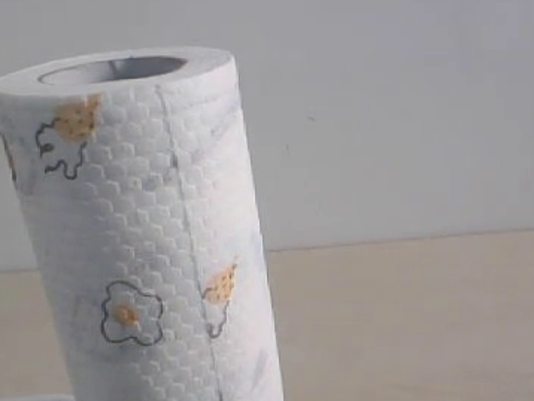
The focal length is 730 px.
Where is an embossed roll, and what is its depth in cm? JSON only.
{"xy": [127, 148], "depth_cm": 22.2}
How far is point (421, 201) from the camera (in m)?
0.692
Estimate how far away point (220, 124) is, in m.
0.239
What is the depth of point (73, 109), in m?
0.216
